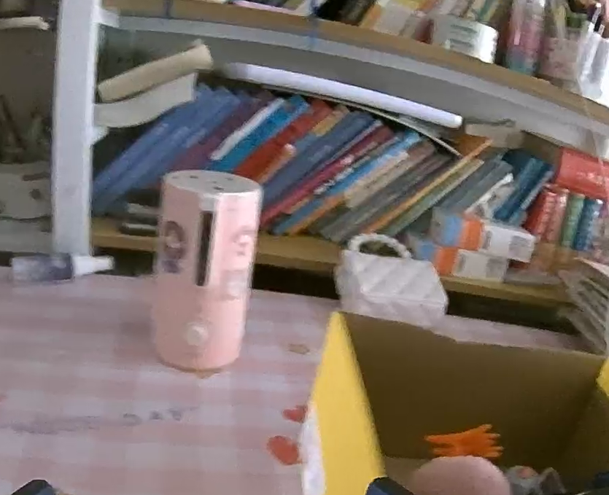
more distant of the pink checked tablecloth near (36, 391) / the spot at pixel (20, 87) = spot at pixel (20, 87)
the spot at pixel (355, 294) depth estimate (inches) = 24.1
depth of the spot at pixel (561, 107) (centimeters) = 72.8
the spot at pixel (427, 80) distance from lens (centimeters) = 78.5
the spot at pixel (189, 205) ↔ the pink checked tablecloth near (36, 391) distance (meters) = 0.196
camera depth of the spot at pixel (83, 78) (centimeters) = 54.8
